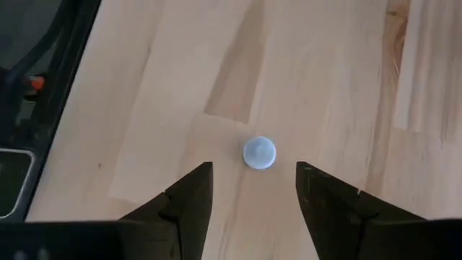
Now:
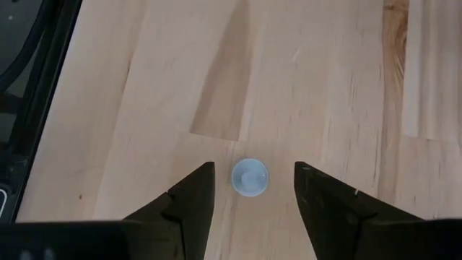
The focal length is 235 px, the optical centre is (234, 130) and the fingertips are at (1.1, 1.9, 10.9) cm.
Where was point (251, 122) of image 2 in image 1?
[261, 108]
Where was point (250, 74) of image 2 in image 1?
[261, 66]
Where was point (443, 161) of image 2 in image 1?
[426, 152]
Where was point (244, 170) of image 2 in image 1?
[257, 144]
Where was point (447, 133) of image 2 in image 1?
[431, 129]
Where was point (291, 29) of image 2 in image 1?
[301, 29]
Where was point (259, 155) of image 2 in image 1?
[267, 136]
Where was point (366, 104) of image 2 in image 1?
[364, 98]
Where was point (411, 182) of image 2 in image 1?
[398, 168]
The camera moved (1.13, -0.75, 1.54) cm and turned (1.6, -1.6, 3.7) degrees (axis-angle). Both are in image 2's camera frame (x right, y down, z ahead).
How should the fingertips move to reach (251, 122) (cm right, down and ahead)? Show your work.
In image 1: (261, 108)
Lens distortion: small
With the camera's turn undone = (261, 108) rotated by (-1.6, 1.6, -3.7) degrees = (266, 113)
Shift in x = 266 − 251 = 15 px
Pixels from centre = 266 − 234 = 32 px
Depth = (focal length × move right − pixels from centre × move ahead) ÷ shift = (235 × 1.13 − 32 × 1.54) ÷ 15 = (265.55 − 49.28) ÷ 15 = 216.27 ÷ 15 = 14.4 cm
Right of the camera = (x − centre x) × depth ÷ focal length = (251 − 234) × 14.4 ÷ 235 = 1.0 cm
Down from the camera = (y − centre y) × depth ÷ focal length = (122 − 130) × 14.4 ÷ 235 = -0.5 cm
Offset = (right, down, depth) − fingertips = (1.0, -0.5, 14.4) − (1.1, 1.9, 10.9) = (-0.1, -2.4, 3.5) cm
Between the fingers? no
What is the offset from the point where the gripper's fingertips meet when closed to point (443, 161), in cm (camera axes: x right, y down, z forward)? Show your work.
In image 1: (426, 152)
Lens distortion: small
With the camera's turn undone = (426, 152) rotated by (-1.6, 1.6, -3.7) degrees = (439, 146)
Shift in y = 146 − 161 = -15 px
Pixels from centre = 146 − 130 = 16 px
Depth = (focal length × move down − pixels from centre × move ahead) ÷ shift = (235 × (-0.75) − 16 × 1.54) ÷ (-15) = (-176.25 − 24.64) ÷ (-15) = -200.89 ÷ (-15) = 13.4 cm
Right of the camera ≈ 12.1 cm
Down from the camera ≈ 1.8 cm
Offset = (right, down, depth) − fingertips = (12.1, 1.8, 13.4) − (1.1, 1.9, 10.9) = (11.0, -0.1, 2.5) cm
Between the fingers? no
